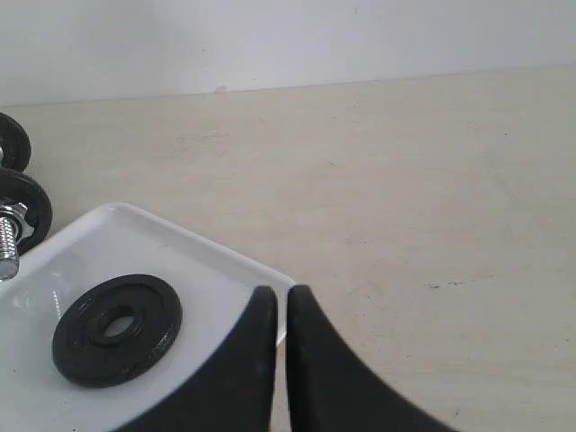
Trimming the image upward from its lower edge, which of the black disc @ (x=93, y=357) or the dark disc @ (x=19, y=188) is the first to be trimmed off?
The black disc.

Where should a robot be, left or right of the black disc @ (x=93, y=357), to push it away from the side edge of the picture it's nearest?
Left.

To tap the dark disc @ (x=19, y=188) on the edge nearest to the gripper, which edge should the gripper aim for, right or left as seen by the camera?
Right.

